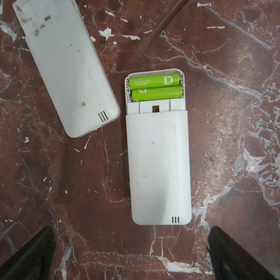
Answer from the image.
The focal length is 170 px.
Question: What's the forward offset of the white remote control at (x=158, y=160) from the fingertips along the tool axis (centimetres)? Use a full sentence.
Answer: In the pointing direction, the distance still to close between the jaws and the white remote control at (x=158, y=160) is 6.1 centimetres.

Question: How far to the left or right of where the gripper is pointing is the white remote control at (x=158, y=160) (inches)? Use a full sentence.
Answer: The side-to-side move that centers the gripper on the white remote control at (x=158, y=160) is 1.0 inches right.

